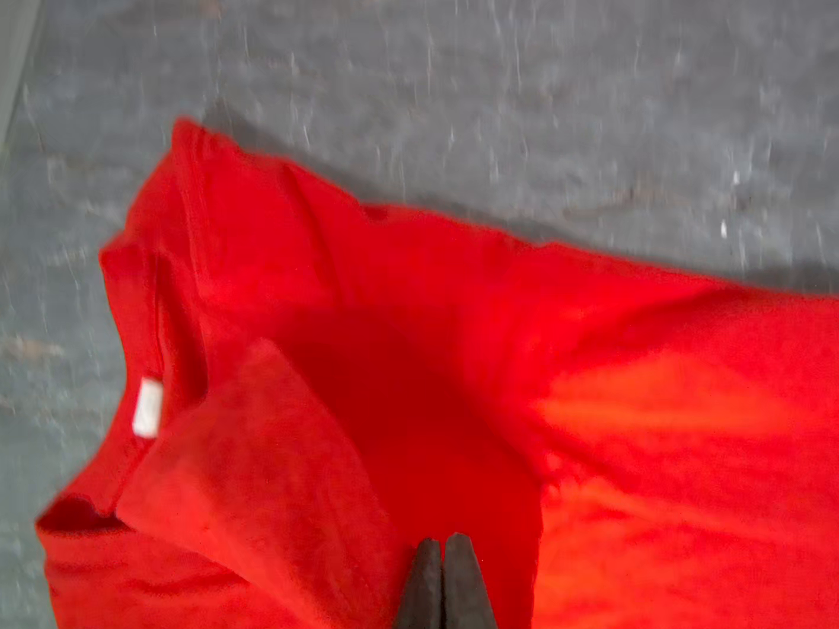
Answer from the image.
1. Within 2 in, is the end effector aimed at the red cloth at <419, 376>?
Yep
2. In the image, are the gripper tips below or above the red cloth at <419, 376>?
In the image, the gripper tips are below the red cloth at <419, 376>.
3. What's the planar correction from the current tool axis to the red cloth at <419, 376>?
It's 1 cm left and 2 cm down.
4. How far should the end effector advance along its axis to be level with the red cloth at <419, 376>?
It's 12 cm.
